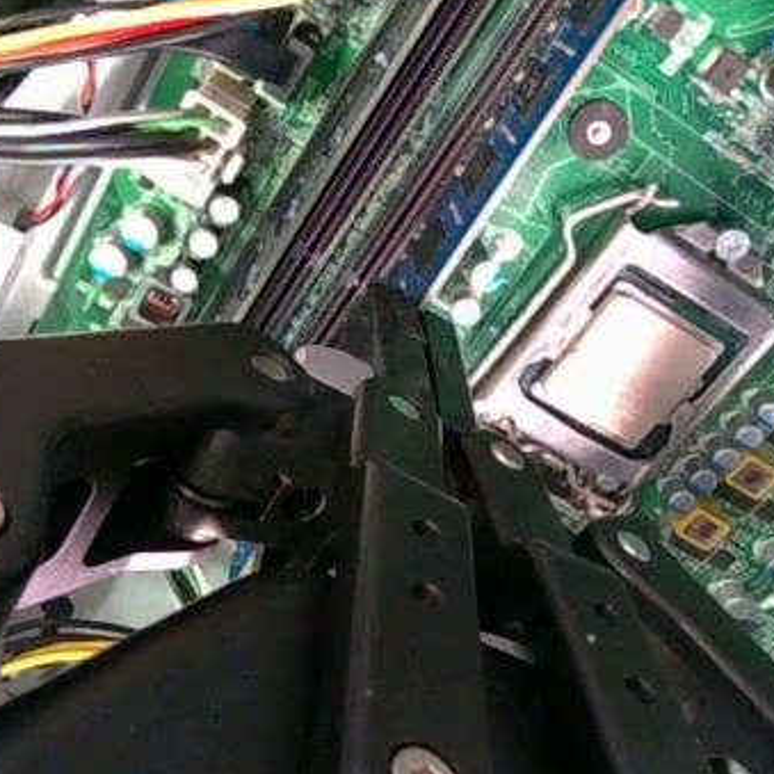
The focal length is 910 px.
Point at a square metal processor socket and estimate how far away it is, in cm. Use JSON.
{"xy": [638, 357], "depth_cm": 20.0}
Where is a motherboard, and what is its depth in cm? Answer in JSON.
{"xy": [729, 224], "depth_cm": 18.9}
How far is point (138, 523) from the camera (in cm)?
11.1
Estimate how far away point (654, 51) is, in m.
0.173
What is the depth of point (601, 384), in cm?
20.4
